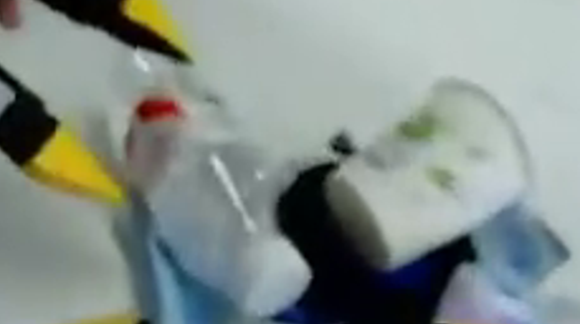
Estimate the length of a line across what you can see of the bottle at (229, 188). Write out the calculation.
True size: about 6.1 cm
Endpoints: (166, 247), (264, 156)
Apparent size = sqrt((264 - 166)^2 + (247 - 156)^2) = 134 px
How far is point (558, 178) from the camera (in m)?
0.34
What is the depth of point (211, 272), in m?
0.22
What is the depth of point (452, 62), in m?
0.46
